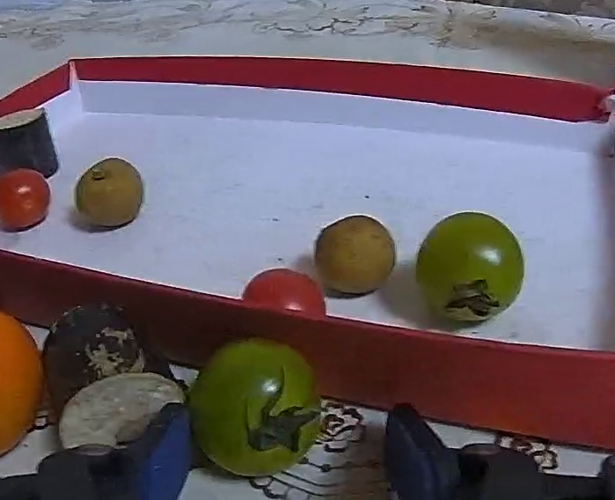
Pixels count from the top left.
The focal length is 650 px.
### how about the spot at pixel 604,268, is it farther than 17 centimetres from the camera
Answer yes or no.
Yes

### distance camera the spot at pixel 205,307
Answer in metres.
0.169 metres

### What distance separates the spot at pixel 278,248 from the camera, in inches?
9.6 inches

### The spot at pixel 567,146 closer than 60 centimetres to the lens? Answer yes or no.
Yes

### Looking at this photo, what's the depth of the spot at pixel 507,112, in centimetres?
30.2 centimetres

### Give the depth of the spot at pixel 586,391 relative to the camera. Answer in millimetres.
149 millimetres

